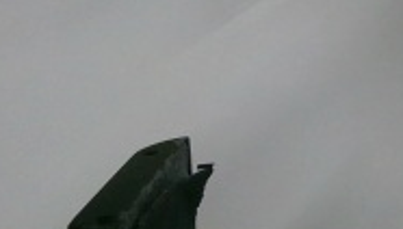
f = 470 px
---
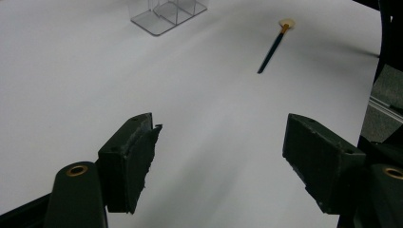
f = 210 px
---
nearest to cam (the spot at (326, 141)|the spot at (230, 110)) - The spot at (326, 141).
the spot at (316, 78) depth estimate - 30.0 cm.
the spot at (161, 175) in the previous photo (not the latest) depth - 8.7 cm.
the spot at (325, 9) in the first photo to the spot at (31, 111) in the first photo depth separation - 4.4 cm.
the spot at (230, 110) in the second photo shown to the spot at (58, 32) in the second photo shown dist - 25.6 cm.
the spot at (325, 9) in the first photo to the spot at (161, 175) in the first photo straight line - 24.1 cm.
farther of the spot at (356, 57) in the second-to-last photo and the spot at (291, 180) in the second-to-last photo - The spot at (356, 57) in the second-to-last photo.
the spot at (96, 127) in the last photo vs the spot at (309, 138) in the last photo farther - The spot at (96, 127) in the last photo.
